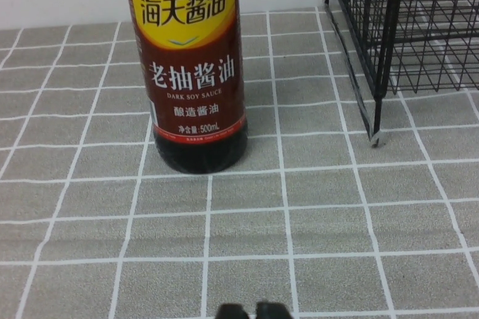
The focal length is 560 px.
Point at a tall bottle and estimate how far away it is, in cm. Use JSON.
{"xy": [183, 7], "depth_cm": 28.8}
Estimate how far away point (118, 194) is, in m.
0.362
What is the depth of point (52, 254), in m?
0.324
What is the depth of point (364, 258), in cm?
30.9
